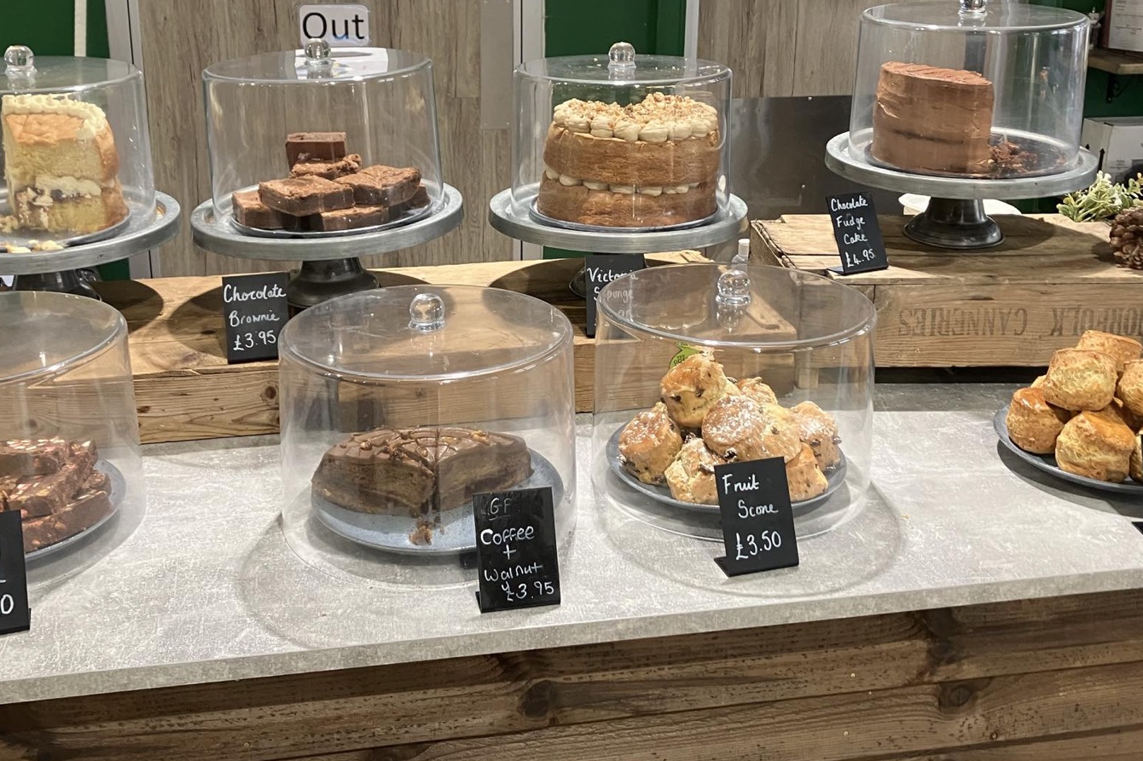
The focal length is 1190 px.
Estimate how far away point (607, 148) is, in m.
1.70
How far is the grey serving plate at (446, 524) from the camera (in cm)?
130.2
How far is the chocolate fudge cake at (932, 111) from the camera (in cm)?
176.5
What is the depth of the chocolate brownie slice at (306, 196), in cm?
160.2
